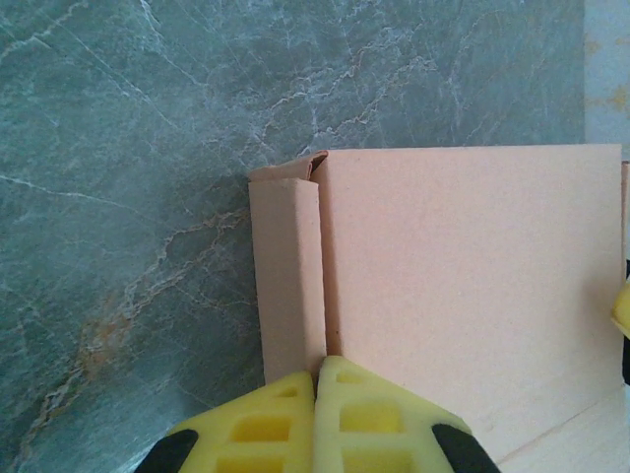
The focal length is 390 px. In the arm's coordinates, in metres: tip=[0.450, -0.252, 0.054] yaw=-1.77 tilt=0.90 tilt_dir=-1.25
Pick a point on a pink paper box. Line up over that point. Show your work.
Pink paper box: pixel (463, 286)
Where the gripper would land: (226, 347)
Error right in the picture ≈ 0.059 m
Error up in the picture ≈ 0.016 m
Picture right, in the arm's axes = (cos(yaw), sin(yaw)) = (cos(-1.77), sin(-1.77)) = (-0.198, -0.980)
Picture up, in the arm's axes = (-sin(yaw), cos(yaw)) = (0.980, -0.198)
Move = error right * picture right + error up * picture up = 0.059 * (-0.198, -0.980) + 0.016 * (0.980, -0.198) = (0.004, -0.061) m
Target = tip + move = (0.450, -0.252) + (0.004, -0.061) = (0.454, -0.313) m
Length of the move = sqrt(0.004^2 + (-0.061)^2) = 0.061 m
Lined up before the move (within 0.02 m)? 0.061 >= 0.02, so no
